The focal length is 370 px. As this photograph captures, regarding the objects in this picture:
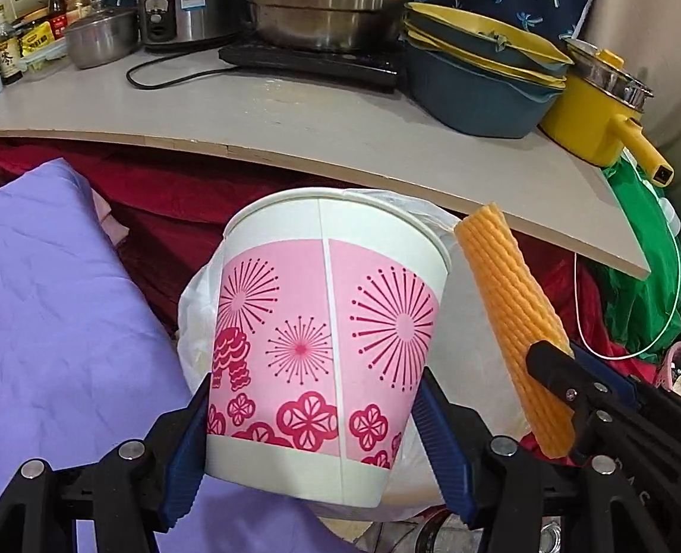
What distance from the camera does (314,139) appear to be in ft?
1.22

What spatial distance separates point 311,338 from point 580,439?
98mm

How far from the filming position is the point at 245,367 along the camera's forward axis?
0.09 metres

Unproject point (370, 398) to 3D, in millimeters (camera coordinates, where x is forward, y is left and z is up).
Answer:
(88, -8, -31)

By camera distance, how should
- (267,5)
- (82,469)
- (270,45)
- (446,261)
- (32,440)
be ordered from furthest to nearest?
(270,45)
(267,5)
(32,440)
(446,261)
(82,469)

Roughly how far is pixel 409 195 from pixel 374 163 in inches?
1.86

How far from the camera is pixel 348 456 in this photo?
82 mm

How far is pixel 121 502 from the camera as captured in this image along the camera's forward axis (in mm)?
52

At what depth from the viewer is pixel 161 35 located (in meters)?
0.54

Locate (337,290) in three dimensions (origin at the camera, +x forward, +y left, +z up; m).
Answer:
(0.094, 0.001, -0.004)

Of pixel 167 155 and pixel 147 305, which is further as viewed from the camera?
pixel 167 155

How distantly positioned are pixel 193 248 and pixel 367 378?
55.4 cm

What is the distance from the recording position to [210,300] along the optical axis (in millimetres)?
227

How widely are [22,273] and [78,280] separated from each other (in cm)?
7.6

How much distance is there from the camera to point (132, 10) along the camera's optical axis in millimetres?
530

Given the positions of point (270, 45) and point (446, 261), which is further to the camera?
point (270, 45)

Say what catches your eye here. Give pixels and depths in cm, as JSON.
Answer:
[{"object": "purple cloth", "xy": [65, 323], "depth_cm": 23.4}]

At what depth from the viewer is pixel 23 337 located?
216 millimetres
